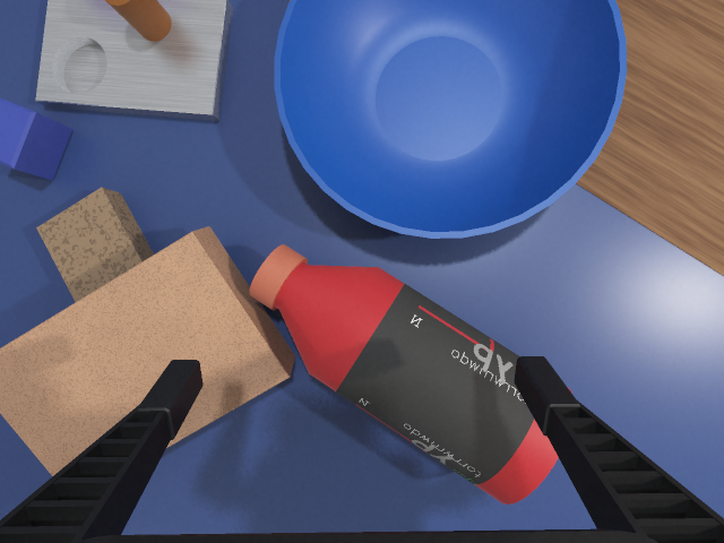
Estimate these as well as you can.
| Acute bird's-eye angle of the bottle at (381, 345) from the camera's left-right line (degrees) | 33° |
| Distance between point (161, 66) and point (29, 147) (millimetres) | 82 mm |
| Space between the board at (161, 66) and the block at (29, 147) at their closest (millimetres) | 7 mm |
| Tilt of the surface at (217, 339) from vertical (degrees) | 75° |
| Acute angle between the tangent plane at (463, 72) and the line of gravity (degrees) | 90° |
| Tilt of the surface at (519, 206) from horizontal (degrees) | 61° |
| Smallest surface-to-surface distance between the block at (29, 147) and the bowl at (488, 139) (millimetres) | 133 mm |
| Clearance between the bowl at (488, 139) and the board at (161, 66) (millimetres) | 52 mm |
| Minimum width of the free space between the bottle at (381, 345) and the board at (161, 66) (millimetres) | 89 mm |
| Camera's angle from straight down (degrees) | 5° |
